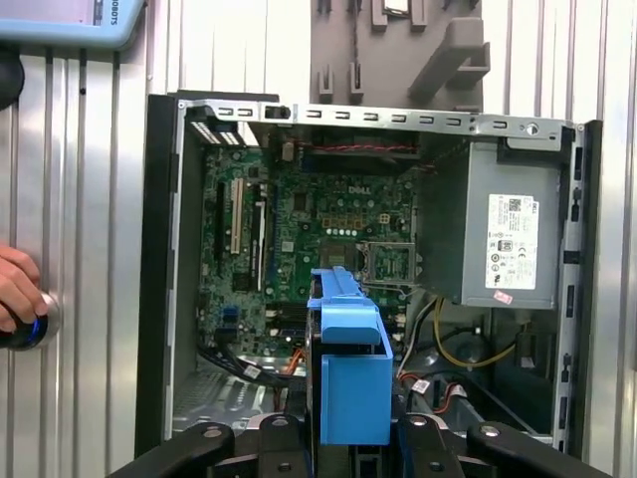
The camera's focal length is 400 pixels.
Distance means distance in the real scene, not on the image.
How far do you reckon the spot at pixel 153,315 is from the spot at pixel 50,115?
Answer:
It's about 33.4 centimetres.
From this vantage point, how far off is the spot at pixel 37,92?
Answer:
Roughly 47.3 centimetres.
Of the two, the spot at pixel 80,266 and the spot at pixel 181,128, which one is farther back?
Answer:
The spot at pixel 80,266.
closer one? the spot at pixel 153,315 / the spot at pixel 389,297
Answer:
The spot at pixel 153,315 is closest.
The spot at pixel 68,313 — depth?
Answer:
47.7 centimetres from the camera.
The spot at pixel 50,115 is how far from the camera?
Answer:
47.4 centimetres, roughly.
